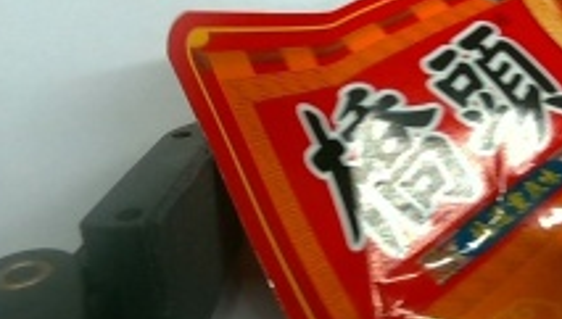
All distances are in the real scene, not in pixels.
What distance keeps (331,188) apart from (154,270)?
0.041m

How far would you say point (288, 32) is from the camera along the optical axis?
11.3cm

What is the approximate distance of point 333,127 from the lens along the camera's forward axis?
109mm

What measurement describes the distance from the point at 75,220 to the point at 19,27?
0.042m

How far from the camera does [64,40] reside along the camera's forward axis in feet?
0.394

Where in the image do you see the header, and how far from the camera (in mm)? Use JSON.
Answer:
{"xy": [505, 172], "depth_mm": 110}

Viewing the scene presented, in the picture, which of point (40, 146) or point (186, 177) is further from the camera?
point (40, 146)

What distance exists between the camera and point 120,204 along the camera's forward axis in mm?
74

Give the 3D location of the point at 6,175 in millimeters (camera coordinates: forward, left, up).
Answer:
(105, 45, -3)

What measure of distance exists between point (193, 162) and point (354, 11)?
0.061m

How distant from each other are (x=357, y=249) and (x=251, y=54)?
39 millimetres

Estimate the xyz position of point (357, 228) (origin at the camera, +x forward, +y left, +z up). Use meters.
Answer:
(0.100, -0.014, -0.012)

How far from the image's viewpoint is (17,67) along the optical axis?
0.380ft

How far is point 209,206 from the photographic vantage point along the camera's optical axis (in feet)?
0.283

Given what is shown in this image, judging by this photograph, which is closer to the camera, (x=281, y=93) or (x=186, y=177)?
(x=186, y=177)

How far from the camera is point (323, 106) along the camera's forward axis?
11.1 cm

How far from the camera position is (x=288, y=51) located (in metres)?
0.112
